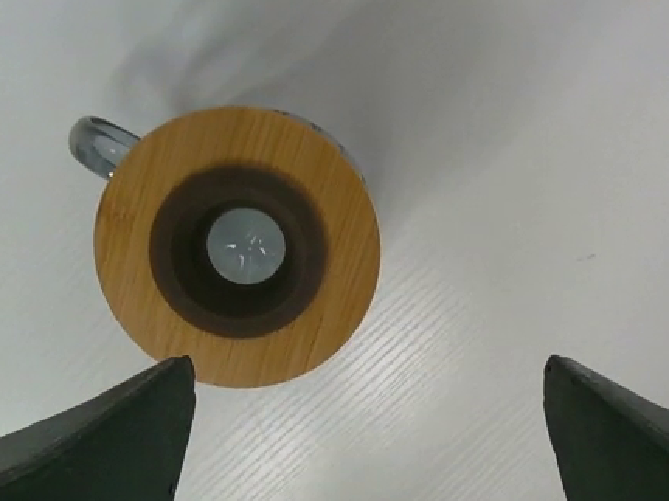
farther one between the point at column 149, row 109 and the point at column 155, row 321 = point at column 149, row 109
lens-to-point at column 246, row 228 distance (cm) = 22.6
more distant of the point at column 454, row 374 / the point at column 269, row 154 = point at column 454, row 374
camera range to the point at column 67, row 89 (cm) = 31.2
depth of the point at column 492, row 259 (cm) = 32.2
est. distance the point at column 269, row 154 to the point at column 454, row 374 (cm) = 17.7
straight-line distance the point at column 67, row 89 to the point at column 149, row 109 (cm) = 4.1
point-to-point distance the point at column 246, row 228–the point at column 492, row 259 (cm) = 15.2
